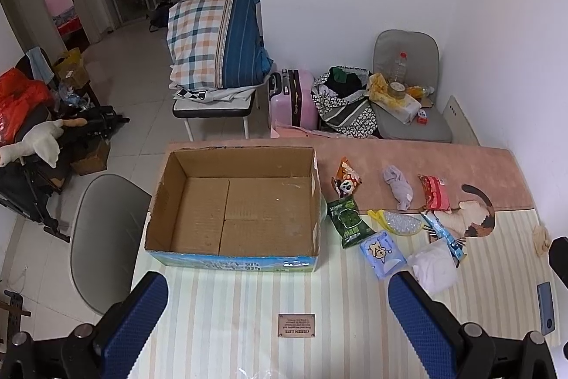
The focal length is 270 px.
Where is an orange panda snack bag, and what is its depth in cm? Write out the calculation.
Pixel: (346, 177)
Edges: (337, 169), (353, 192)
Size in the image = √((353 - 337)² + (192 - 169)²) = 28 px
Actual size ≈ 6.9 cm
Distance = focal length · actual size / size in the image = 270 · 6.9 / 28 = 66.5 cm
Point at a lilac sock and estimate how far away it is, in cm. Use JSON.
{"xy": [399, 184], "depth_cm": 61.3}
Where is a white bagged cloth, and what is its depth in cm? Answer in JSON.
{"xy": [434, 264], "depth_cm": 48.5}
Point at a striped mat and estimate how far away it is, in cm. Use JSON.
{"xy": [232, 308], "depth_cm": 51.3}
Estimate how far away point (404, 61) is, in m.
1.142
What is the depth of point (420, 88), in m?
1.204
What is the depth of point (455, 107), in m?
1.086
